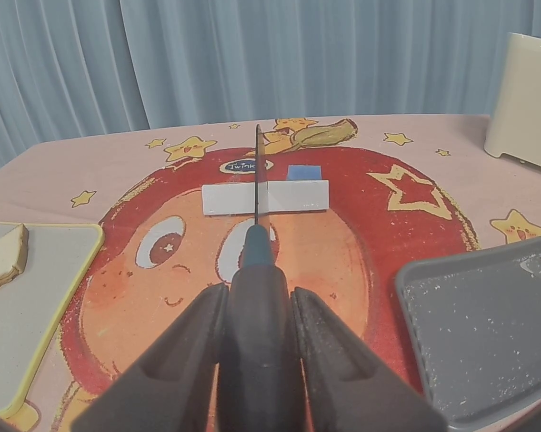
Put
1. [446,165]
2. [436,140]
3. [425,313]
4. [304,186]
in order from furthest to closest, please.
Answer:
1. [436,140]
2. [446,165]
3. [304,186]
4. [425,313]

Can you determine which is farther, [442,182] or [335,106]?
[335,106]

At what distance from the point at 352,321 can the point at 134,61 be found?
1028 mm

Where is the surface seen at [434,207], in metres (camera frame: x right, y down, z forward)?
(0.155, -0.003, 0.213)

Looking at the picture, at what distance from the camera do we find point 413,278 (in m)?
0.156

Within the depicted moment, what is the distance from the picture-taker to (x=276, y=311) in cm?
7.2

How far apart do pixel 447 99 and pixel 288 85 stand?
0.651 m

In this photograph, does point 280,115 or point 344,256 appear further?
point 280,115

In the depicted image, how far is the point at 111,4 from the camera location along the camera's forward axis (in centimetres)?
59.6

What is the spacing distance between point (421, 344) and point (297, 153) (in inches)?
9.92

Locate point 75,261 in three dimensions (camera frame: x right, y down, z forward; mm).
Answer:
(-178, 50, 194)

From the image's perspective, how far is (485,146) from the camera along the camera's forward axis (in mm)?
268

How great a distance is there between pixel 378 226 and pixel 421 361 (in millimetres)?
115

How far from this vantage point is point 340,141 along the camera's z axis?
12.99 inches

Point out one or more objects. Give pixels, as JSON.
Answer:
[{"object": "dark grey tray", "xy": [506, 327]}, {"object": "black knife", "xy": [256, 184]}]

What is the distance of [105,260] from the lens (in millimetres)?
201

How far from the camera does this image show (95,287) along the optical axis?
0.585ft

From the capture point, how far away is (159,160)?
0.340 metres
